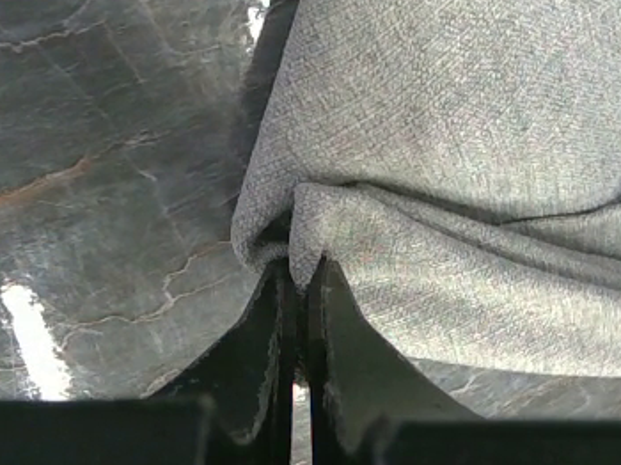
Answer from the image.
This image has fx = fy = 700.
1. Find the distance between the cloth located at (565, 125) and the camera. Spell it out.
Seventeen centimetres
2. How far apart sideways are the gripper tips and the cloth, and in what direction? Spell it out.
Six centimetres to the right
